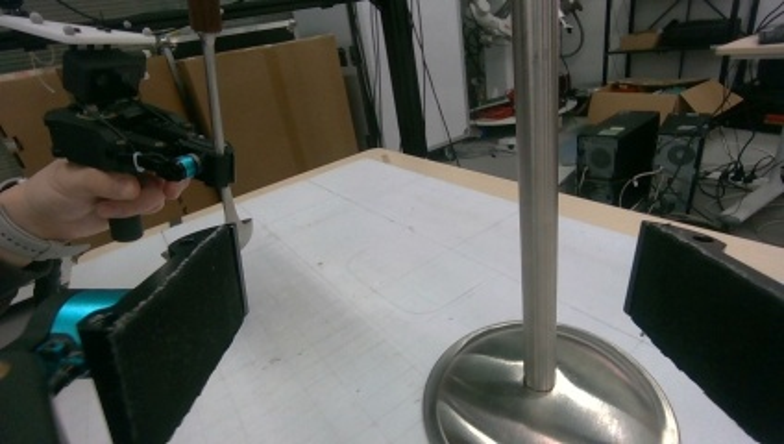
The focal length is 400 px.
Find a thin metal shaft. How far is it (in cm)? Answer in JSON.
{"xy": [537, 98], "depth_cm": 17.5}
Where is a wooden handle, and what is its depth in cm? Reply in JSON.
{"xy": [202, 23], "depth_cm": 26.5}
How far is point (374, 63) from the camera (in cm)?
198.3
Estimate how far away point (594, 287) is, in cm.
34.1
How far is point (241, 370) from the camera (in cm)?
32.4
